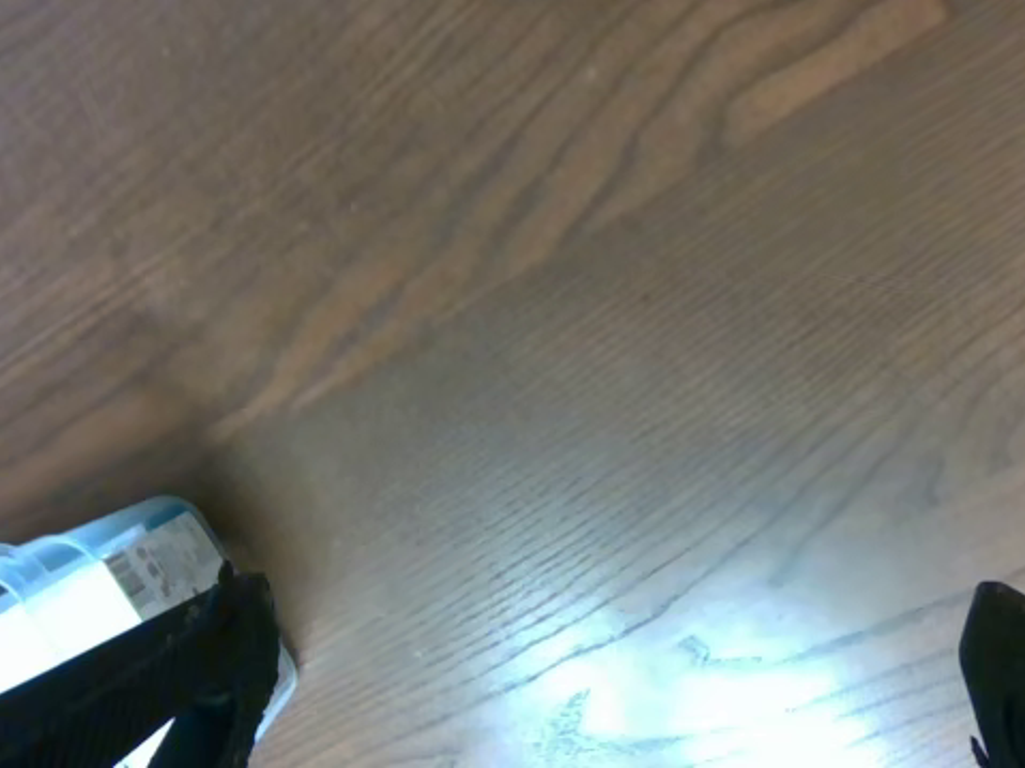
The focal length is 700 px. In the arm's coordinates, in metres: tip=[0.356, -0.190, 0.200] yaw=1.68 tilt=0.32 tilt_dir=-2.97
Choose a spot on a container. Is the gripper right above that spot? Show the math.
Container: at (69, 597)
Where the gripper would land: (631, 407)
Error right in the picture ≈ -0.204 m
Error up in the picture ≈ -0.064 m
Picture right, in the arm's axes = (cos(yaw), sin(yaw)) = (cos(1.68), sin(1.68)) = (-0.109, 0.994)
Picture up, in the arm's axes = (-sin(yaw), cos(yaw)) = (-0.994, -0.109)
Move = error right * picture right + error up * picture up = -0.204 * (-0.109, 0.994) + (-0.064) * (-0.994, -0.109) = (0.086, -0.196) m
Target = tip + move = (0.356, -0.190) + (0.086, -0.196) = (0.442, -0.386) m
Distance to move = sqrt(0.086^2 + (-0.196)^2) = 0.214 m
Lined up (within 0.02 m)? 0.214 >= 0.02, so no
